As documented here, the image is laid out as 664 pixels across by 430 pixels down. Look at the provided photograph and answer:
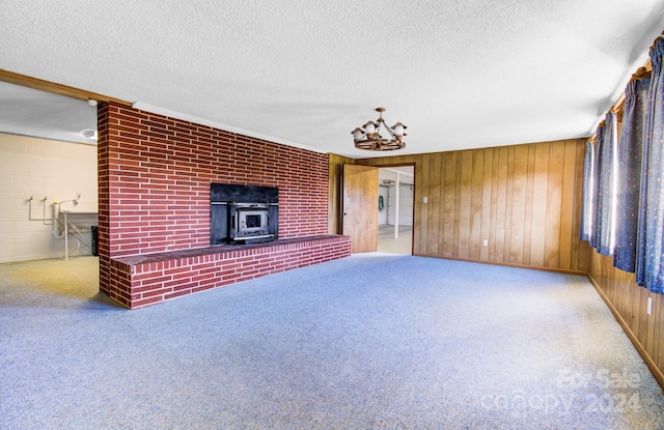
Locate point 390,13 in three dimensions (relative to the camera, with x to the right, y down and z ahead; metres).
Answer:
(0.34, -1.18, 1.83)

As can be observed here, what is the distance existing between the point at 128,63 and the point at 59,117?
262 centimetres

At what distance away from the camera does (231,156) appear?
459cm

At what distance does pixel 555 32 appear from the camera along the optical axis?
198 cm

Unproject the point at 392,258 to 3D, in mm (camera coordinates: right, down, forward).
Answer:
(1183, 849, 6062)

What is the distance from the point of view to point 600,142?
11.7 ft

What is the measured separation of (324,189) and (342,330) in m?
4.15

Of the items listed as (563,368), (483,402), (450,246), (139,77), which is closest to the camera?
(483,402)

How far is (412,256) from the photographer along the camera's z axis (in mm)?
6289

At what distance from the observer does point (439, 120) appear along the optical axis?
4.00 m

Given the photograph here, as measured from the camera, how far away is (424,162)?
6.34 m

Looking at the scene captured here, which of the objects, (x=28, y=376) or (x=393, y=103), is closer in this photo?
(x=28, y=376)

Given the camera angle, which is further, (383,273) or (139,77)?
(383,273)

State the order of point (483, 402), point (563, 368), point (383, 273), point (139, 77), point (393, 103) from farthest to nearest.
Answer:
point (383, 273)
point (393, 103)
point (139, 77)
point (563, 368)
point (483, 402)

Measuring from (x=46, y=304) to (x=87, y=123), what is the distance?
2.73m

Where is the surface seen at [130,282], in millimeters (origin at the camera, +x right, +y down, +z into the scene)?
(-1959, 655, 3020)

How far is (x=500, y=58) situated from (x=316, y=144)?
3676 mm

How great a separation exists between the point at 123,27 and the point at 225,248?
2774mm

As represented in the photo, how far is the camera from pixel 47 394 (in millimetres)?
1684

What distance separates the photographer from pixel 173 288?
3381mm

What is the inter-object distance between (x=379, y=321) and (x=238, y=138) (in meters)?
3.38

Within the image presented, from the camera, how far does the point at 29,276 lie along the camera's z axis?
4.24m

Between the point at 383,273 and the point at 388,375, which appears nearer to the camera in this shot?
the point at 388,375
